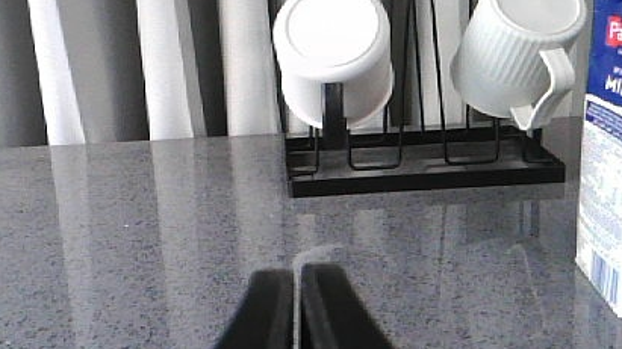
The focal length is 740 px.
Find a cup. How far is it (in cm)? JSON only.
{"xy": [513, 73], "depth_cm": 55.3}
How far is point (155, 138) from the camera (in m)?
0.791
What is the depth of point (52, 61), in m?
0.760
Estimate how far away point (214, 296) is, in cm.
44.4
